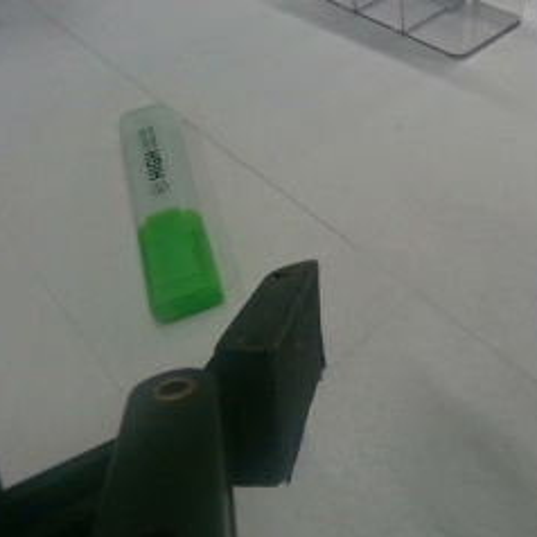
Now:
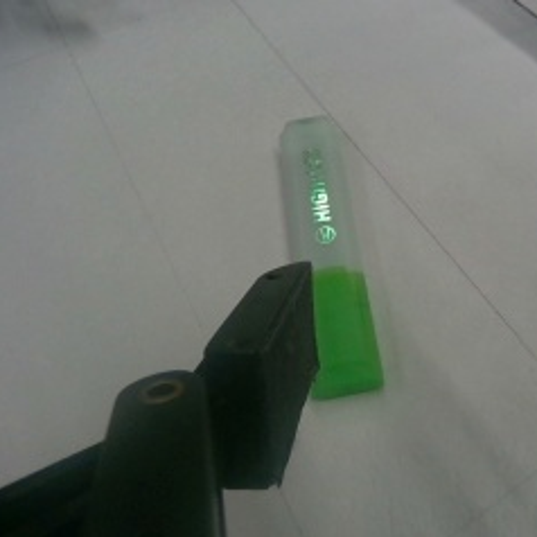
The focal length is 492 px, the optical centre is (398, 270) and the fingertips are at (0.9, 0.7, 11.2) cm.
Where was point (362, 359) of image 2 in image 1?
[197, 277]
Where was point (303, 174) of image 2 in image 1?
[140, 149]
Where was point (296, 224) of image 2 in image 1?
[136, 190]
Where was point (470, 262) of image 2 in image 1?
[302, 194]
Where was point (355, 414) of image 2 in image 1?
[198, 328]
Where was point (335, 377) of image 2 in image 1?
[168, 293]
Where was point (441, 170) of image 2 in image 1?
[272, 131]
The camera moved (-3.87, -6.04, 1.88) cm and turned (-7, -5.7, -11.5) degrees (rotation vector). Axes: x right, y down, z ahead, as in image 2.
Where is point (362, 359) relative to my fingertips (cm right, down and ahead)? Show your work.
Match in image 1: (197, 277)
Lens distortion: small
Corrected for the turn = (197, 277) rotated by (7, 5.7, 11.5) degrees = (259, 183)
Shift in y = 183 - 359 = -176 px
Pixels from centre = 183 - 270 = -87 px
Depth = (focal length * move down - pixels from centre * move ahead) / shift = (492 * (-6.04) - (-87) * 1.88) / (-176) = (-2971.68 - (-163.56)) / (-176) = -2808.12 / (-176) = 16.0 cm
Right of the camera = (x - centre x) * depth / focal length = (362 - 398) * 16.0 / 492 = -1.2 cm
Down from the camera = (y - centre y) * depth / focal length = (359 - 270) * 16.0 / 492 = 2.9 cm
From the fingertips = (right, down, depth) - fingertips = (-1.2, 2.9, 16.0) - (0.9, 0.7, 11.2) = (-2.1, 2.2, 4.8) cm
Between the fingers? no
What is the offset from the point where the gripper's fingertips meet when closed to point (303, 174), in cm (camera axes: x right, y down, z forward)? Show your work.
Match in image 1: (140, 149)
Lens distortion: small
Corrected for the turn = (140, 149) rotated by (7, 5.7, 11.5) degrees = (224, 45)
Shift in y = 45 - 174 = -129 px
Pixels from centre = 45 - 270 = -225 px
Depth = (focal length * move down - pixels from centre * move ahead) / shift = (492 * (-6.04) - (-225) * 1.88) / (-129) = (-2971.68 - (-423)) / (-129) = -2548.68 / (-129) = 19.8 cm
Right of the camera = (x - centre x) * depth / focal length = (303 - 398) * 19.8 / 492 = -3.8 cm
Down from the camera = (y - centre y) * depth / focal length = (174 - 270) * 19.8 / 492 = -3.9 cm
From the fingertips = (right, down, depth) - fingertips = (-3.8, -3.9, 19.8) - (0.9, 0.7, 11.2) = (-4.7, -4.6, 8.6) cm
Between the fingers? no
